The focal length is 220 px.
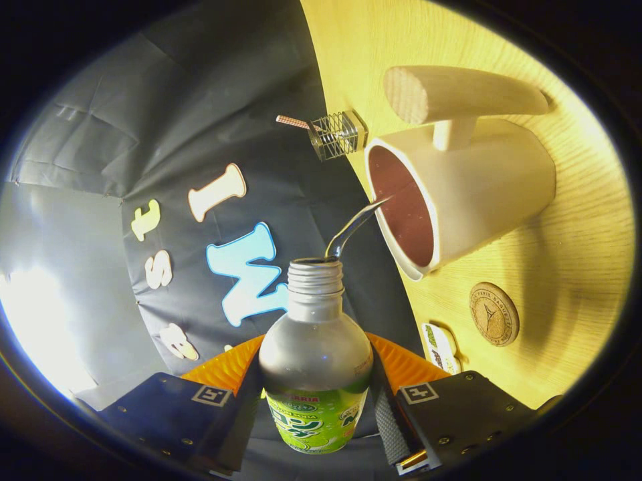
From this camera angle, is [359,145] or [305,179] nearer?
[359,145]

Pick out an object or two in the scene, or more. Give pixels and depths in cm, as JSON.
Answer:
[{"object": "bottle", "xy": [316, 361], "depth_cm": 8.9}, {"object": "cup", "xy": [457, 194], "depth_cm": 7.8}]

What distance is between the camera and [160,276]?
847mm

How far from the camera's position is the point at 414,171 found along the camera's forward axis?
0.263 ft

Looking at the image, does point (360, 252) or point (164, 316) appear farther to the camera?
point (164, 316)

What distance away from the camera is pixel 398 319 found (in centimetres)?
62.4

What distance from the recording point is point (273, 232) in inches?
29.02

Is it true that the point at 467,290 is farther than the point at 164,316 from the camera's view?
No

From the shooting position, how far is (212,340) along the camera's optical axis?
744mm

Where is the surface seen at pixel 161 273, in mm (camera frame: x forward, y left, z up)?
(847, 770, -175)

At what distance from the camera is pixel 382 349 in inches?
4.33

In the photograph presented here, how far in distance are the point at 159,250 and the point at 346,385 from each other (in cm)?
111.5

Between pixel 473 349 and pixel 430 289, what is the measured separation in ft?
0.55

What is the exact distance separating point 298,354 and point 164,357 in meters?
1.33

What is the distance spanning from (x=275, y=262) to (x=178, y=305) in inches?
21.86

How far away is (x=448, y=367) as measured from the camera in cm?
28.6

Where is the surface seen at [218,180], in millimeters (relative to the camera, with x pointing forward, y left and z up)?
(815, 425, 291)

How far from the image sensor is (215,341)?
2.430 feet
